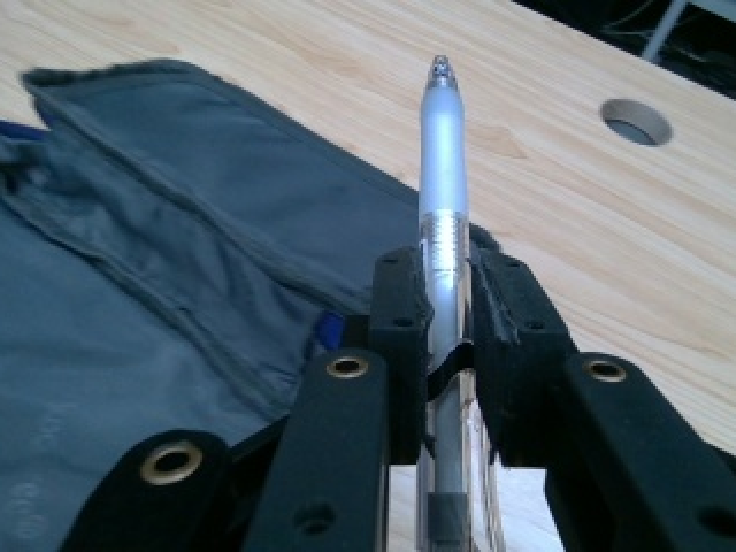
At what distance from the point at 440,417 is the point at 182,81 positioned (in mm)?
250

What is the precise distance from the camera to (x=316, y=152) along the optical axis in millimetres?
249

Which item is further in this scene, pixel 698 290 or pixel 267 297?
pixel 698 290

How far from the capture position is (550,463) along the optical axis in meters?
0.08

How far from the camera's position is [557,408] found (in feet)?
0.24

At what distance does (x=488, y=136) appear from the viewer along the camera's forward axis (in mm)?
295

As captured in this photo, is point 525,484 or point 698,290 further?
point 698,290

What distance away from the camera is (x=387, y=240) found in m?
0.20

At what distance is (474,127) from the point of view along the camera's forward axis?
0.979 ft

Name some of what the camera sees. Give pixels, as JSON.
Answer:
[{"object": "pen", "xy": [442, 208]}]

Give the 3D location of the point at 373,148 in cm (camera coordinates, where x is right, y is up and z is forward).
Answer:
(0.4, 7.1, 27.9)

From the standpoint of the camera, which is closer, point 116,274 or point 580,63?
point 116,274

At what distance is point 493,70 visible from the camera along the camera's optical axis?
0.34 metres

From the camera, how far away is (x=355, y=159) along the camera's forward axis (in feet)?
0.83

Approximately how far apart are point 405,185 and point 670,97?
9.27 inches

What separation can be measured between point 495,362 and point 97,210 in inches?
7.85

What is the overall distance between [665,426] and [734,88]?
1953 millimetres

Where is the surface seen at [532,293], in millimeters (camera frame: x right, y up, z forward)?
(29, -3, 86)
